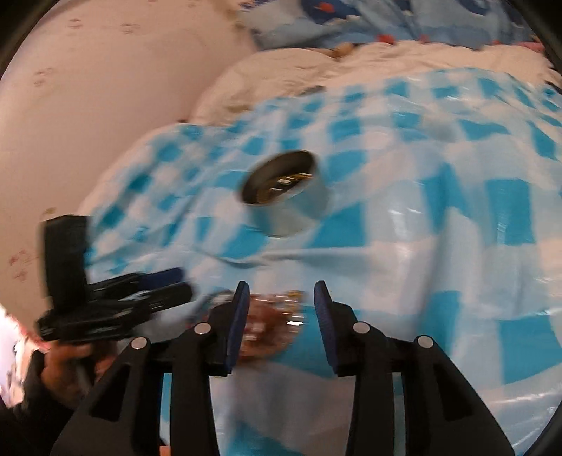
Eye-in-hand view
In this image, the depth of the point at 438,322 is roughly 8.4 cm.
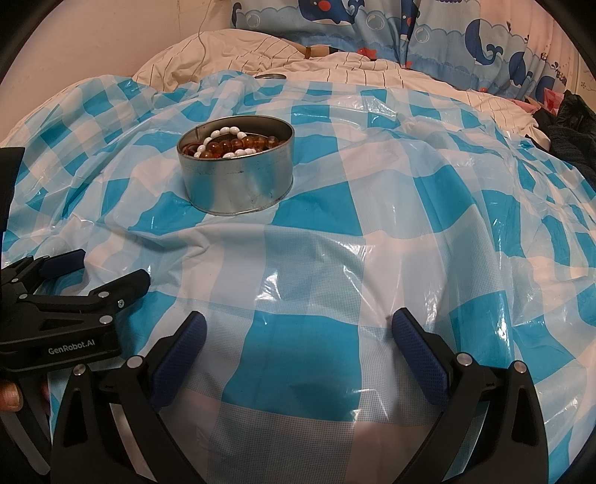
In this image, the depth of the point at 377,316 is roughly 10.8 cm.
